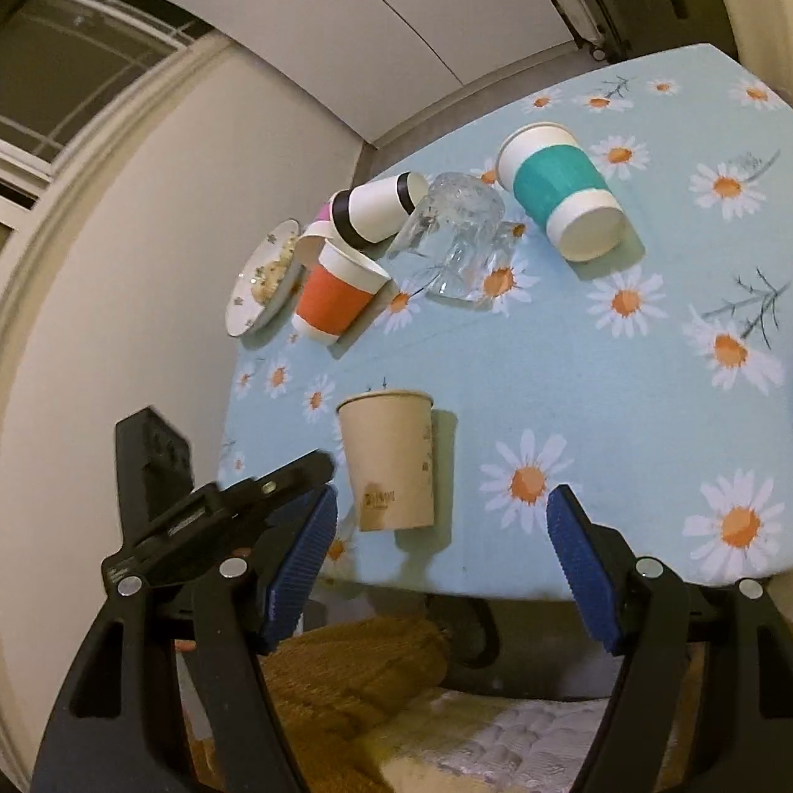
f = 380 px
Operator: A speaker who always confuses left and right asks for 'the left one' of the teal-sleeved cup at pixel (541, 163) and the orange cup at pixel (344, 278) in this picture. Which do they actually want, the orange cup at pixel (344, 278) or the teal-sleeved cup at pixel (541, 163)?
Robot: The teal-sleeved cup.
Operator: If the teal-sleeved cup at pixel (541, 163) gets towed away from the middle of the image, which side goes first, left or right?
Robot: Right.
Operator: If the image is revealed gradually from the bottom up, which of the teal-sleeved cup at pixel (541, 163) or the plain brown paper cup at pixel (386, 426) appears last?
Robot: The teal-sleeved cup.
